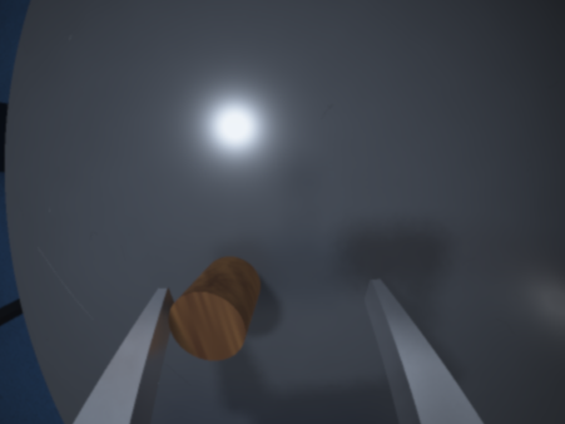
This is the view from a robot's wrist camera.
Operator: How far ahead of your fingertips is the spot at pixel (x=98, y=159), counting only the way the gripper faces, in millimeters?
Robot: Approximately 66 mm.
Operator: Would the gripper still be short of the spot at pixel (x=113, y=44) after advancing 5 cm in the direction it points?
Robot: Yes
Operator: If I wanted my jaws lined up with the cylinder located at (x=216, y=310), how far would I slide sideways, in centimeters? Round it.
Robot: Roughly 2 cm left for the cylinder located at (x=216, y=310).
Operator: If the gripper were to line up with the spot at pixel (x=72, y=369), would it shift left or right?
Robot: left
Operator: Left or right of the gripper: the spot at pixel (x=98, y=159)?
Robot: Pretty sure it's left.
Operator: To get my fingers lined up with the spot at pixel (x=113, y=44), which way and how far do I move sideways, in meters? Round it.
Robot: 0.09 m left or so.
